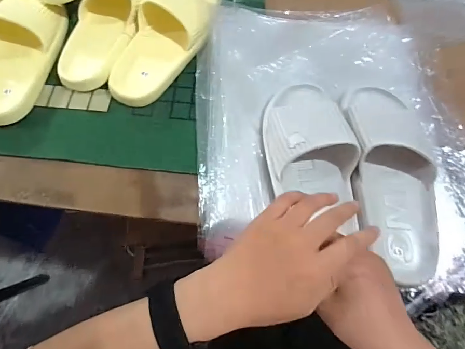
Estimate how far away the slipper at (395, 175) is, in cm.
44.5
